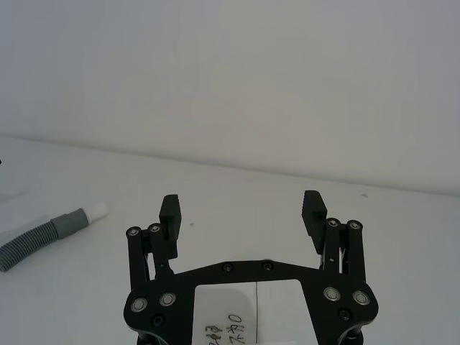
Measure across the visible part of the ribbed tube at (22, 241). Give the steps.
Actual span ≈ 2.4 cm
Edge pixels: (19, 236), (30, 253)
Apparent span = √((30 − 19)² + (253 − 236)²) = 20 px
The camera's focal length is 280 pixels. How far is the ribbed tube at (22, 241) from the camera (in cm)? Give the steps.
Distance from the camera = focal length × actual span / apparent span = 280 × 2.4 / 20 = 33.6 cm
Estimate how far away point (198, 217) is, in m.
0.396
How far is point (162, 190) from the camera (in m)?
0.440
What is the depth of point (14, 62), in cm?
48.4
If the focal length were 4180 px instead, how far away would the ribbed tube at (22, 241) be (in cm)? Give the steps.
Distance from the camera = focal length × actual span / apparent span = 4180 × 2.4 / 20 = 501.6 cm
